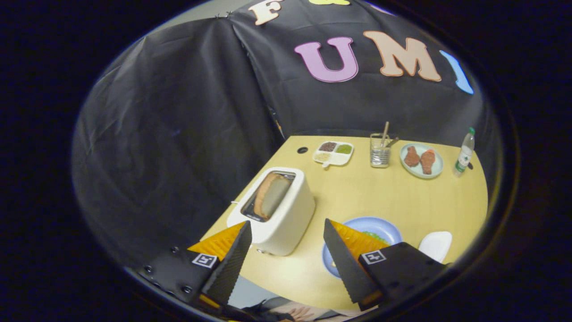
Question: is pixel x=344, y=144 nearer to camera compared to pixel x=386, y=137
Answer: nope

Question: is pixel x=377, y=137 nearer to camera compared to pixel x=294, y=86
Answer: yep

Question: What is the distance between the camera and pixel x=397, y=124?
Answer: approximately 60.4 cm

Question: Estimate the distance that separates pixel x=218, y=125 and pixel x=377, y=137.
Answer: approximately 69.8 cm

Question: Could you estimate how far pixel x=218, y=125 is from the camera?
Answer: approximately 61.0 cm

